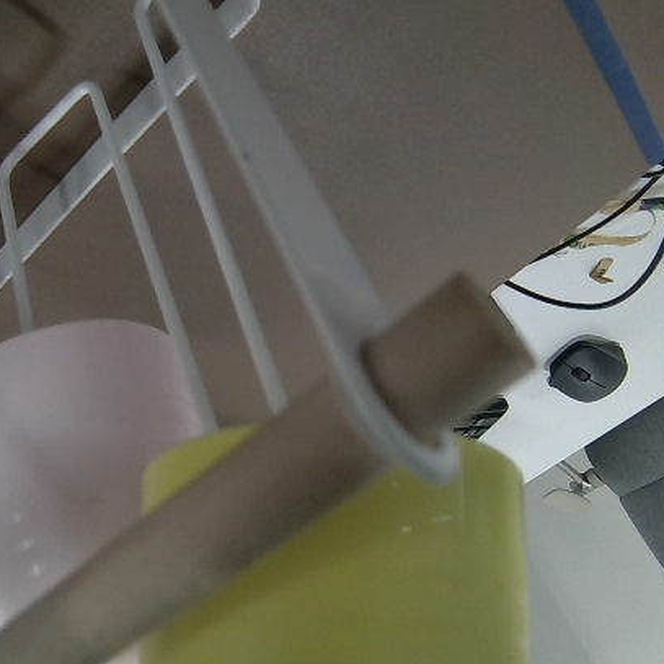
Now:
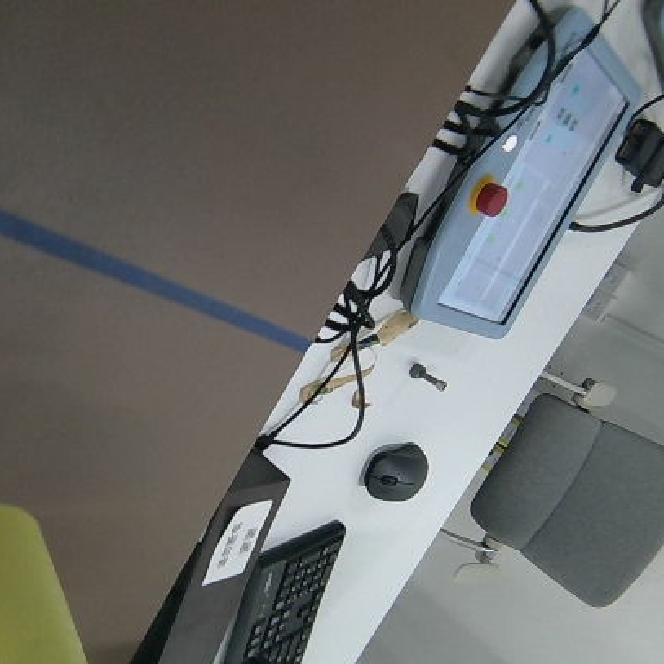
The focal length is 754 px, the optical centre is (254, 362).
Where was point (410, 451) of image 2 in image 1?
[614, 351]
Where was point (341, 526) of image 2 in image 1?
[505, 404]
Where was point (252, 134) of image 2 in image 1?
out of view
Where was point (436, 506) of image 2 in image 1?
[603, 418]
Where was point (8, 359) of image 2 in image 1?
[356, 1]
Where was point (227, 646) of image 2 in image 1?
hidden
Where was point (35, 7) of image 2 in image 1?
out of view
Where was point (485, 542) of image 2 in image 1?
[586, 475]
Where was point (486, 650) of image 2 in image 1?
[537, 574]
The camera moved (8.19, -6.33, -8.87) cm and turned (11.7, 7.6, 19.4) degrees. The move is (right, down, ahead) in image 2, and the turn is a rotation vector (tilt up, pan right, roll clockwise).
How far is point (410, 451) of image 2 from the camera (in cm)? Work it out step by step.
Same point in image 1: (614, 351)
Lens distortion: small
Corrected for the turn = (614, 351) rotated by (-11.7, -7.6, -19.4) degrees = (503, 402)
Shift in x = 503 - 410 = 93 px
Pixels from centre = 503 - 254 = 249 px
Depth = (focal length * move right - pixels from centre * move ahead) / shift = (754 * 8.19 - 249 * (-8.87)) / 93 = (6175.26 - (-2208.63)) / 93 = 8383.89 / 93 = 90.1 cm
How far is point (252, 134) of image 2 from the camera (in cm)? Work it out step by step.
Same point in image 1: out of view, so can't triangulate
Depth ≈ 37.9 cm
